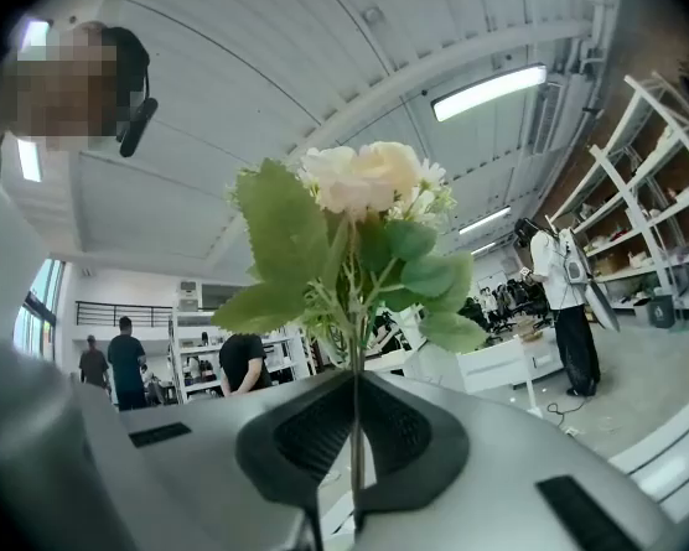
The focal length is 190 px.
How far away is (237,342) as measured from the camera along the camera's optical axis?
4.214ft

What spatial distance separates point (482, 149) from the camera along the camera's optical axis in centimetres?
191.3

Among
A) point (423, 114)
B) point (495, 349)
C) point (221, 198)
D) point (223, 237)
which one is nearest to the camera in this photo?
point (495, 349)

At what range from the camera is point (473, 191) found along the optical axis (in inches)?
109.98

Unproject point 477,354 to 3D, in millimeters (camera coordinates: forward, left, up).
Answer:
(840, -734, -441)

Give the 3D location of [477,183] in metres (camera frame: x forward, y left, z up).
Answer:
(2.577, -2.249, 1.604)

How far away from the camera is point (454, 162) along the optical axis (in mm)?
2139

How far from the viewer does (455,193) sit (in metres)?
2.758

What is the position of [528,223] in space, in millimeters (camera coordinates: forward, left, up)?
(1128, -1532, 457)

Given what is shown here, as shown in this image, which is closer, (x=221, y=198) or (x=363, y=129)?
(x=363, y=129)

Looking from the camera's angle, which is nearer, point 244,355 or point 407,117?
point 244,355

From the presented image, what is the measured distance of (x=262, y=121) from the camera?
1.253 metres

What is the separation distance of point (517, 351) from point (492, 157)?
2913 millimetres

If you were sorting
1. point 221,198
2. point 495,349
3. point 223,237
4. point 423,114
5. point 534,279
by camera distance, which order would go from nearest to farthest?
point 495,349 → point 534,279 → point 423,114 → point 221,198 → point 223,237

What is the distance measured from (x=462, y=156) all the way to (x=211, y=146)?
2.918 meters

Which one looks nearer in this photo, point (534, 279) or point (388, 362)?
point (534, 279)

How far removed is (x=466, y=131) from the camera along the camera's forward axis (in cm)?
165.8

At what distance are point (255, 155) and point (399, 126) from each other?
4.712 ft

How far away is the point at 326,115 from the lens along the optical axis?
4.439ft

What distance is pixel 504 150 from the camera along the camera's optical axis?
1923 mm

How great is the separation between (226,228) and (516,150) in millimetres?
4419

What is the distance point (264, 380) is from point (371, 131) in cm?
241.0

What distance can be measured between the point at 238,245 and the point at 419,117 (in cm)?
288.1
